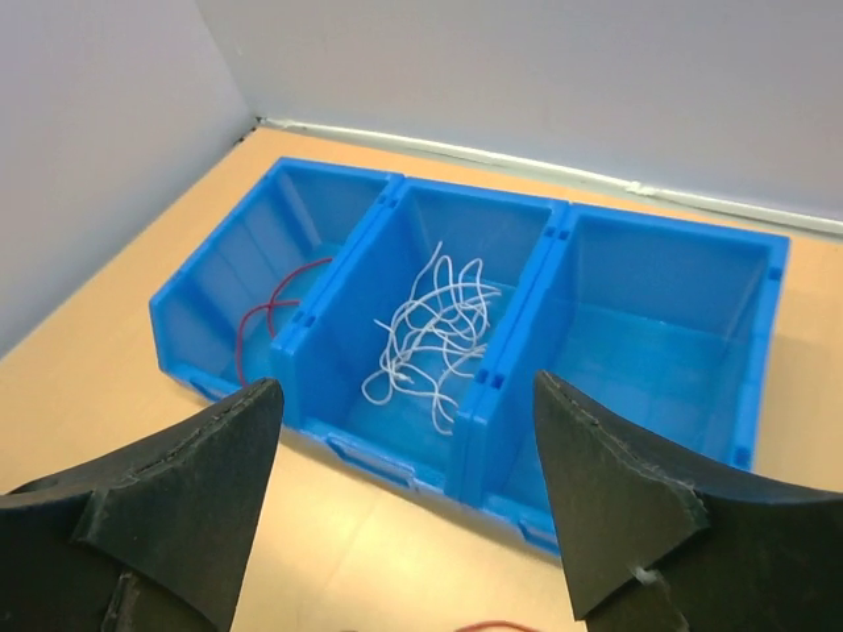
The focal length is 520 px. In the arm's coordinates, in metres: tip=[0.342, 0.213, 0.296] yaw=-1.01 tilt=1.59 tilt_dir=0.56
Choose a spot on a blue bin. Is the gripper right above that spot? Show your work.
Blue bin: pixel (651, 310)
Going straight down, the gripper lands at: (498, 607)
Offset right in the image ≈ 0.154 m
Offset up in the image ≈ 0.215 m
Image right, in the arm's axes = (cos(yaw), sin(yaw)) = (cos(-1.01), sin(-1.01)) = (0.532, -0.847)
Image up, in the arm's axes = (-sin(yaw), cos(yaw)) = (0.847, 0.532)
Move = offset right · image right + offset up · image up = 0.154 · (0.532, -0.847) + 0.215 · (0.847, 0.532) = (0.264, -0.016) m
New position = tip + move = (0.342, 0.213) + (0.264, -0.016) = (0.606, 0.197) m
Distance to move = √(0.264² + (-0.016)²) = 0.264 m
Lined up (within 0.02 m)? 0.264 ≥ 0.02, so no
